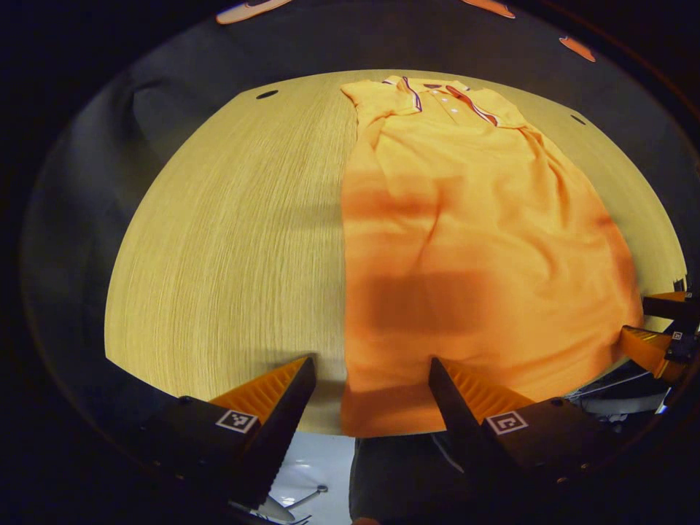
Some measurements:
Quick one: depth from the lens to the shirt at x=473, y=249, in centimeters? 16.1 centimeters
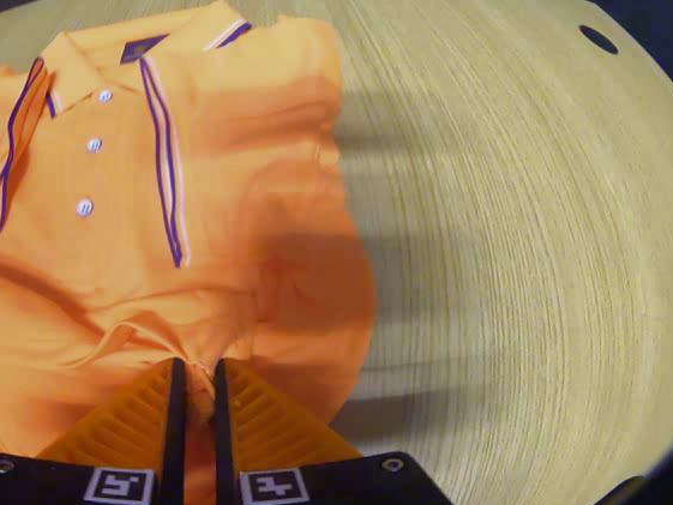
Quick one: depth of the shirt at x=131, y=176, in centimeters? 16.6 centimeters
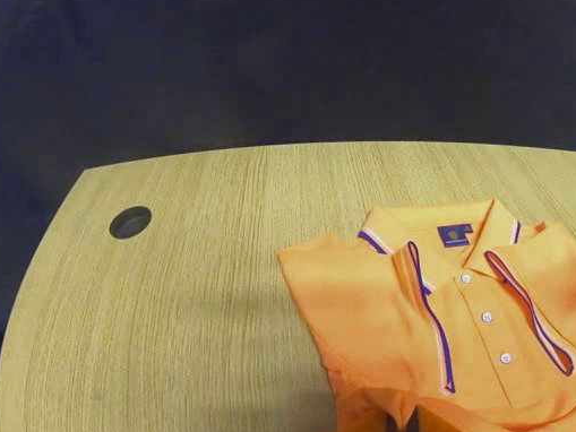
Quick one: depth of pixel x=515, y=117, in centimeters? 43.7 centimeters
